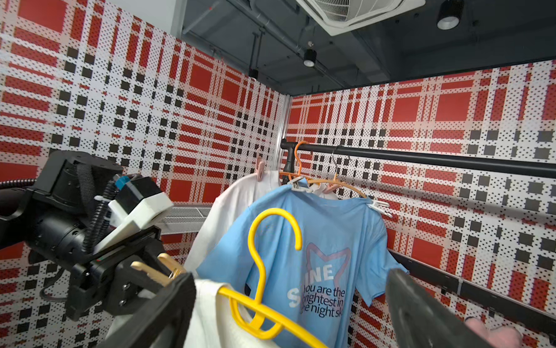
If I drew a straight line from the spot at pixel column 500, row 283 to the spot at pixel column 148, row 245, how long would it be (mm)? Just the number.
684
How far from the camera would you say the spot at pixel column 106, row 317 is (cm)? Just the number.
67.2
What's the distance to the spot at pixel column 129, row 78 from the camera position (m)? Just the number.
0.607
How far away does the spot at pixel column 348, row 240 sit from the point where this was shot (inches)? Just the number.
20.3
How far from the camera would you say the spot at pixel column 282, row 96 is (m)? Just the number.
0.972
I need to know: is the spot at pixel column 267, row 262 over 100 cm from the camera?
no
